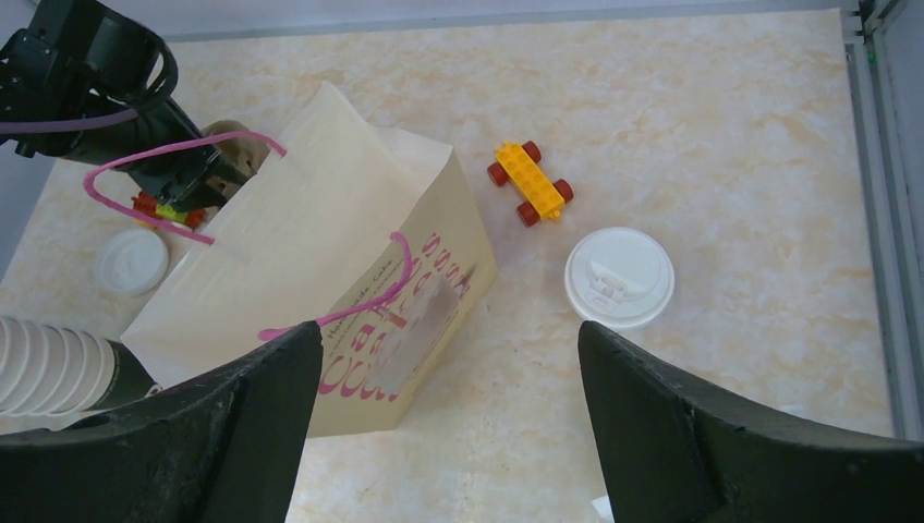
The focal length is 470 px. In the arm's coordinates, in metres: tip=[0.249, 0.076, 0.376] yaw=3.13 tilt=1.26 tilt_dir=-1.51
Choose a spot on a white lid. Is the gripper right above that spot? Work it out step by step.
White lid: at (617, 267)
Where the gripper would land: (528, 415)
Gap right in the picture ≈ 0.087 m
Gap up in the picture ≈ 0.108 m
Picture right, in the arm's axes = (cos(yaw), sin(yaw)) = (cos(3.13), sin(3.13)) = (-1.000, 0.012)
Picture up, in the arm's axes = (-sin(yaw), cos(yaw)) = (-0.012, -1.000)
Move = gap right × picture right + gap up × picture up = 0.087 × (-1.000, 0.012) + 0.108 × (-0.012, -1.000) = (-0.088, -0.107) m
Goal = tip + move = (0.249, 0.076) + (-0.088, -0.107) = (0.161, -0.031) m
Length of the move = √((-0.088)² + (-0.107)²) = 0.139 m
Lined up (within 0.02 m)? 0.139 ≥ 0.02, so no
